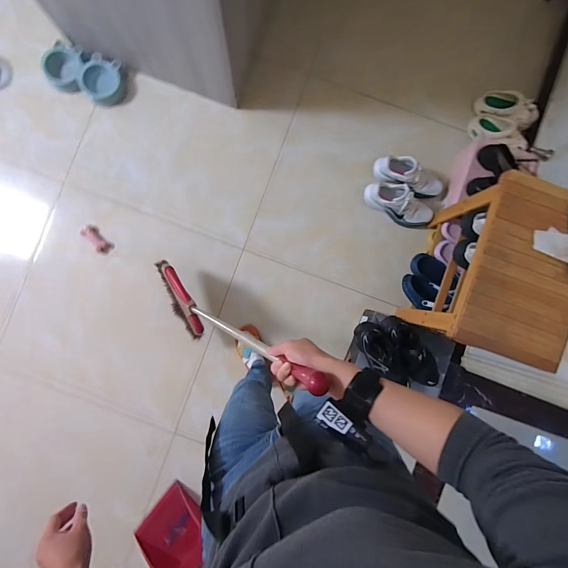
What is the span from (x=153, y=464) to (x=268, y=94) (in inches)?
65.26

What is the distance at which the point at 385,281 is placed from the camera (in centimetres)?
134.3

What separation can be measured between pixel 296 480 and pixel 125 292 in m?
1.21

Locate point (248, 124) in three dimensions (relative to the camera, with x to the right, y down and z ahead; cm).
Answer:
(-14.7, -65.4, 126.9)

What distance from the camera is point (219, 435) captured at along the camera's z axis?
642 mm

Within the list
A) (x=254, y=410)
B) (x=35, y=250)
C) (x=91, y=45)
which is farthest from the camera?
(x=35, y=250)

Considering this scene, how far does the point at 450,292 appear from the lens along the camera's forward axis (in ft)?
3.67

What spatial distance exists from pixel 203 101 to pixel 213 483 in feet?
4.29

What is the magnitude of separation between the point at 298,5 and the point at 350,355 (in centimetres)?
140.6

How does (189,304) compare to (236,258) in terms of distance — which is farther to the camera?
(236,258)

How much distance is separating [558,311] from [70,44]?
6.353ft

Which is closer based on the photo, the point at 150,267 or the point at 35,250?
the point at 150,267

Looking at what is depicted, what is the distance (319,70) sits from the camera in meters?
1.32

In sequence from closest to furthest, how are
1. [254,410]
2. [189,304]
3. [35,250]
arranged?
[254,410] < [189,304] < [35,250]

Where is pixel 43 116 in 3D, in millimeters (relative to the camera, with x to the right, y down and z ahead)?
(-1067, -742, 1330)

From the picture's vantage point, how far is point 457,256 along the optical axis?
41.79 inches

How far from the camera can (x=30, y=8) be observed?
1.23 metres

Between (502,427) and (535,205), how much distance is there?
1.79m

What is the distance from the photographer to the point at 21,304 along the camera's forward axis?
131.7 cm

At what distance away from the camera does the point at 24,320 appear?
1.34 meters

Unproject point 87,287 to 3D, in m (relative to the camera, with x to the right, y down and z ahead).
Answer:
(-0.867, 0.014, 1.336)

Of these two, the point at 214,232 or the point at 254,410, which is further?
the point at 214,232

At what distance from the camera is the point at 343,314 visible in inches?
53.09
